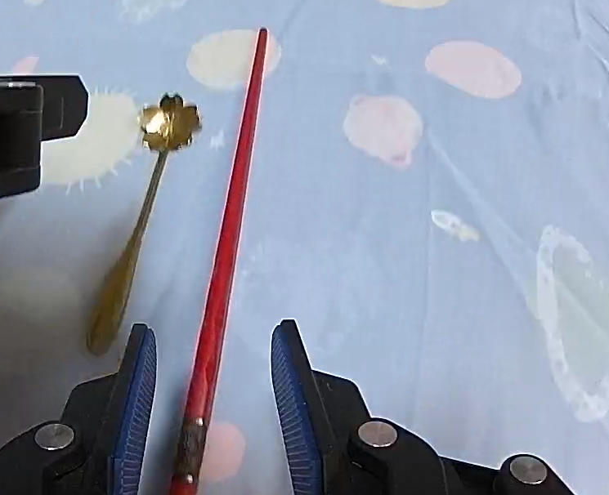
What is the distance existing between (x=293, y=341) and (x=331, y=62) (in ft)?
0.545

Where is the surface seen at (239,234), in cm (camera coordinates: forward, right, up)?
(18.5, -2.4, 0.5)

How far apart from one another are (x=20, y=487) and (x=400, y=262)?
5.55 inches

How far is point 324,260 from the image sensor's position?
0.585 feet

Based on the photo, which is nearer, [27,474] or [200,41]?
[27,474]

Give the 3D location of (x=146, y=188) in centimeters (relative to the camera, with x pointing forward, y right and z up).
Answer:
(20.0, -6.4, 2.4)

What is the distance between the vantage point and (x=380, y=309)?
167 mm

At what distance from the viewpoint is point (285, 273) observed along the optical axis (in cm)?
17.6

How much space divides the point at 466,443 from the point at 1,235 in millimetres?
197

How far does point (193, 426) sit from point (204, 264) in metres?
0.060

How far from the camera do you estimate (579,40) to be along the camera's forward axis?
0.793ft

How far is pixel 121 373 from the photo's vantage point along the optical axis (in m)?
0.098

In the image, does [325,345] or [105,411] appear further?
[325,345]

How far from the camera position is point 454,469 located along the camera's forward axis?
0.267 feet

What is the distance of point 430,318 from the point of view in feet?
0.540

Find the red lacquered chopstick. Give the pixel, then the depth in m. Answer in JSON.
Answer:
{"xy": [228, 238], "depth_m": 0.183}

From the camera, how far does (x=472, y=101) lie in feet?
0.713

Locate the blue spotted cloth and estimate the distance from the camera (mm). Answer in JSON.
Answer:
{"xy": [535, 154], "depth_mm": 199}

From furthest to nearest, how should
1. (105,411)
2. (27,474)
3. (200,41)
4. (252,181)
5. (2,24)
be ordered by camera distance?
(2,24), (200,41), (252,181), (105,411), (27,474)
